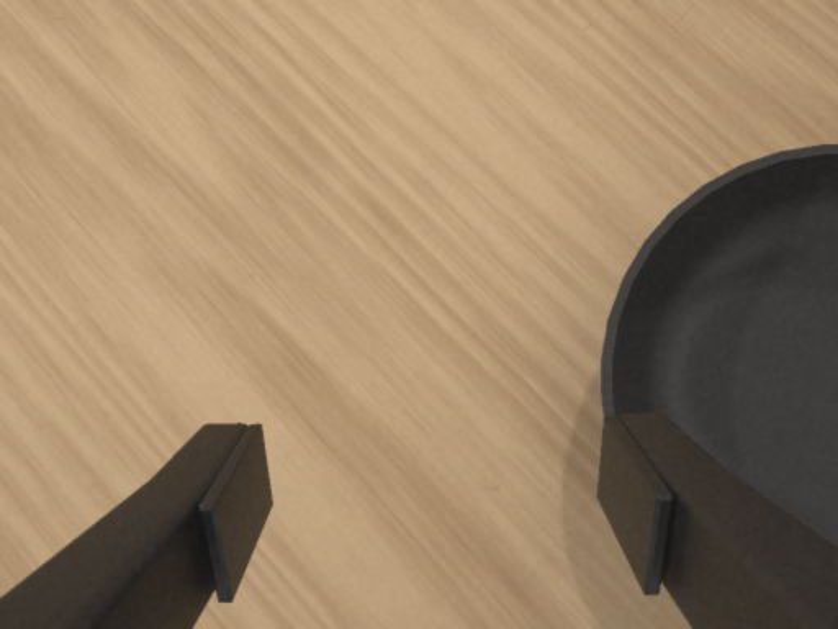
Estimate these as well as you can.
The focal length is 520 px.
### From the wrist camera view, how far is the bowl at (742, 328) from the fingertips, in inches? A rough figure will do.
About 6 in.

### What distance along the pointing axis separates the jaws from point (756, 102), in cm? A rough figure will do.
13 cm or so.

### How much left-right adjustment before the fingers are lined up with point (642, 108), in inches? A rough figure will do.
Looks like 3 in right.

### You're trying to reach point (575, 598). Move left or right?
Should be right.

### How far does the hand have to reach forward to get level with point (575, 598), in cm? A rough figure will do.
Something like 6 cm.

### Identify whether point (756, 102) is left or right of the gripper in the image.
Confirmed: right.

